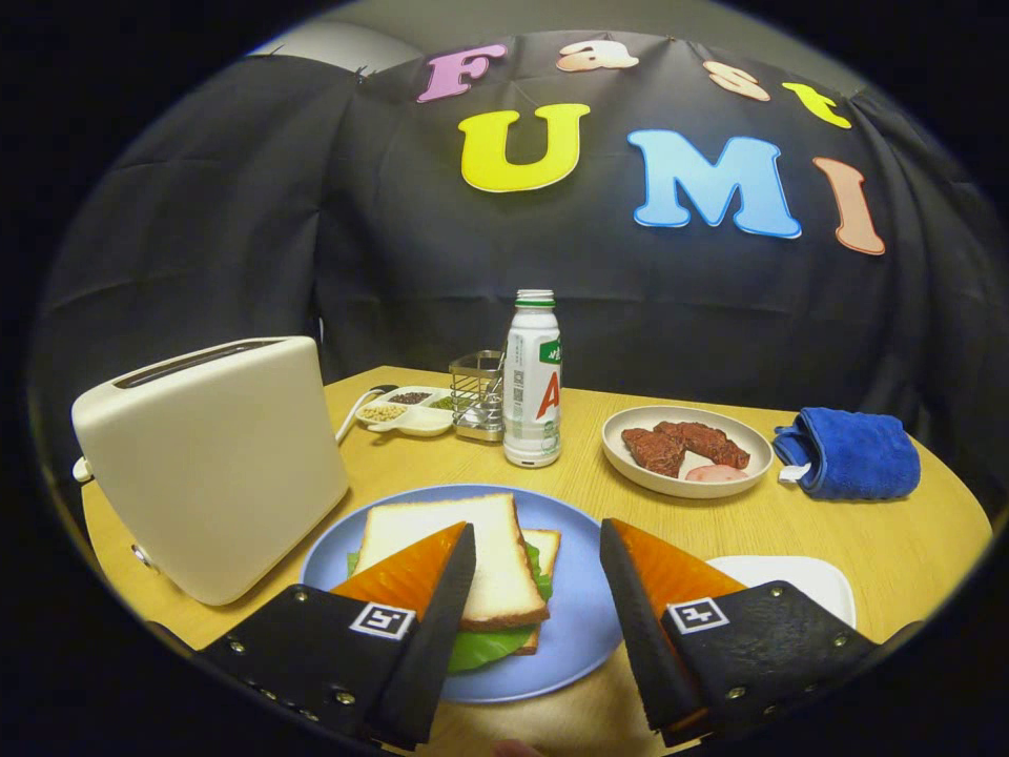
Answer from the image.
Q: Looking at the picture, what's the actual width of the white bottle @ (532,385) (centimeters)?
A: 5.8cm
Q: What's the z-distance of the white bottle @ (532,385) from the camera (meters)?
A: 0.341m
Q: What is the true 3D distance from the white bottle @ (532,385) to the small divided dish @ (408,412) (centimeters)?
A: 22.6cm
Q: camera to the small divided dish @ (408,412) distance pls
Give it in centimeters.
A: 47.3cm
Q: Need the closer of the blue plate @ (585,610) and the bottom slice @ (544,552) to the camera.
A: the blue plate
